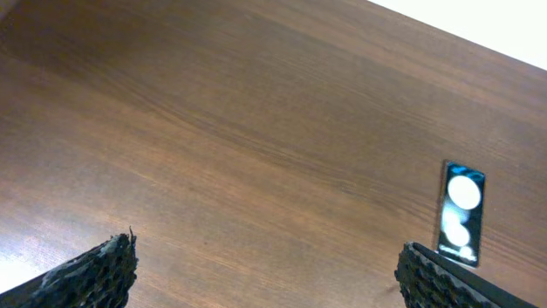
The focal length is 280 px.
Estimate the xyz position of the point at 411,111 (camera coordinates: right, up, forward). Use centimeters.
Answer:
(25.8, 8.0, 53.0)

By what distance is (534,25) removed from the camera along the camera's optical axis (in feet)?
1.75

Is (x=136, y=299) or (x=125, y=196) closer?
(x=136, y=299)

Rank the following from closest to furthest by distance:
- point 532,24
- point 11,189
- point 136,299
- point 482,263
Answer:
point 136,299 < point 11,189 < point 482,263 < point 532,24

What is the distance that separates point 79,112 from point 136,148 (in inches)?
4.49

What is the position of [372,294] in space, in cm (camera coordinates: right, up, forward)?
(14.8, -20.9, 41.9)

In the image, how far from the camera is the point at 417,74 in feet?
1.83

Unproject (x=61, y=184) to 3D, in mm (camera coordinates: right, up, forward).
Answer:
(-318, -46, 419)

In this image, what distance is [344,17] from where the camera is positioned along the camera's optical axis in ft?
1.92

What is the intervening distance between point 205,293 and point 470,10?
2.281 feet

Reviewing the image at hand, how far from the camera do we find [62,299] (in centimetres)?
6.3

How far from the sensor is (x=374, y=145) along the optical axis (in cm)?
49.8

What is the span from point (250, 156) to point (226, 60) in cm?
19.0

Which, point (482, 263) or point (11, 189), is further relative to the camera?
point (482, 263)

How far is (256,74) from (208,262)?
0.33 metres

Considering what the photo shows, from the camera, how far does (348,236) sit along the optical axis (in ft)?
1.45

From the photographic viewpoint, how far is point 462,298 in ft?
0.22

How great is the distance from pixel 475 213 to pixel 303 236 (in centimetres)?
29.6

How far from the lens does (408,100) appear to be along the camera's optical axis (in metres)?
0.54

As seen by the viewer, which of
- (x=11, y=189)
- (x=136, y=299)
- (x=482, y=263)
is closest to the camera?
(x=136, y=299)

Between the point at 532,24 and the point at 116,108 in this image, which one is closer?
the point at 116,108

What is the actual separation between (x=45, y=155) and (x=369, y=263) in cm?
52.4

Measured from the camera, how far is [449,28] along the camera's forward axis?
597 mm
